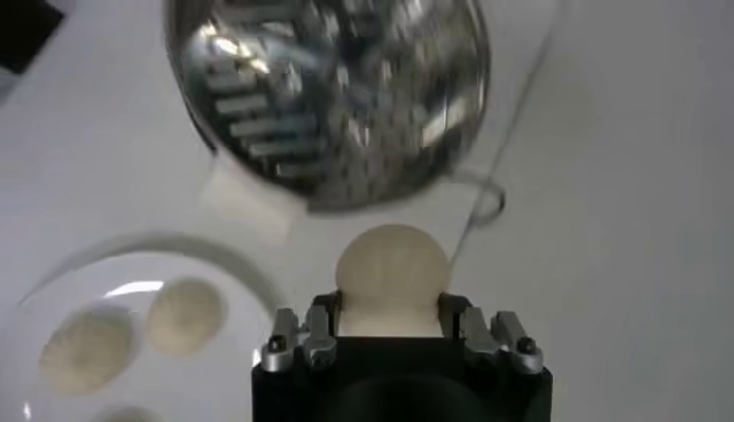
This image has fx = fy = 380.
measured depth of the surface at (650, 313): 74.8 centimetres
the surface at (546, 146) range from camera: 68.9 centimetres
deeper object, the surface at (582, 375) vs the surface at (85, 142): the surface at (582, 375)
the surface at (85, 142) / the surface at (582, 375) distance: 87.4 centimetres
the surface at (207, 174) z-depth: 49.4 centimetres
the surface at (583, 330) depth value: 70.4 centimetres
